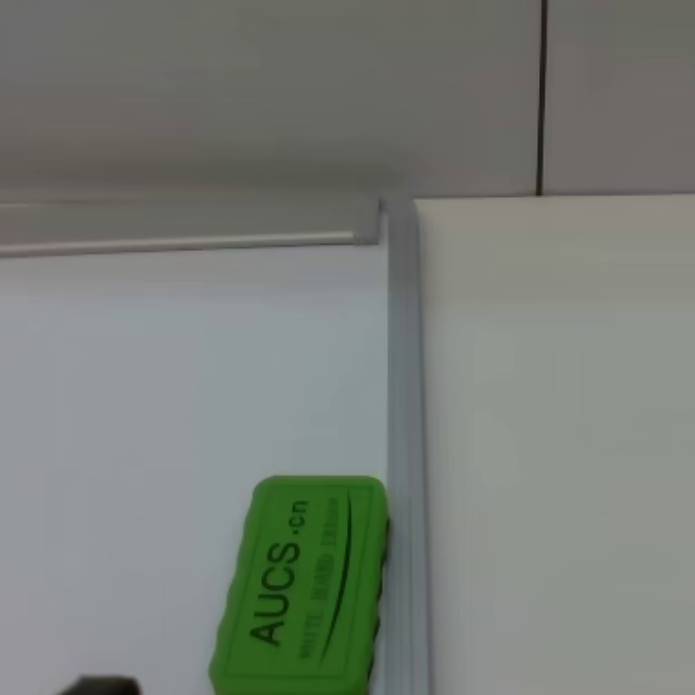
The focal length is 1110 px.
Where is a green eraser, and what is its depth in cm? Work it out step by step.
Location: (295, 644)
Edge pixels: (229, 591), (377, 606)
Span in the image = √((377 - 229)² + (606 - 591)²) = 149 px
Real span ≈ 5.8 cm
Distance from the camera = focal length · real span / span in the image = 1110 · 5.8 / 149 = 43.2 cm
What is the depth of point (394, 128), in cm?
65.0
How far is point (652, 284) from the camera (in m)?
0.61
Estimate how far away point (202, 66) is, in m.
0.62
